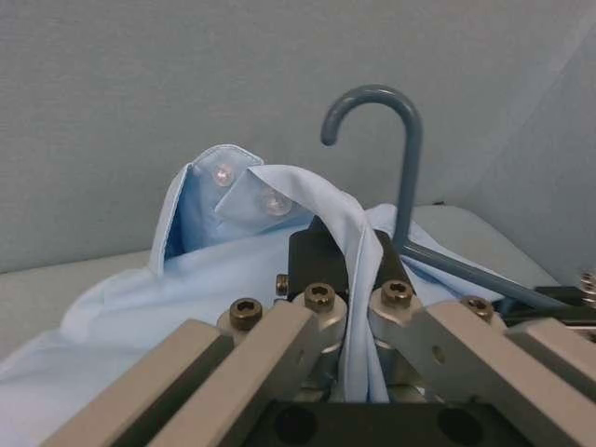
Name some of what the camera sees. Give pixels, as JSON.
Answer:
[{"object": "hanger", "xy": [408, 176]}]

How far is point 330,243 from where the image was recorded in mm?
165
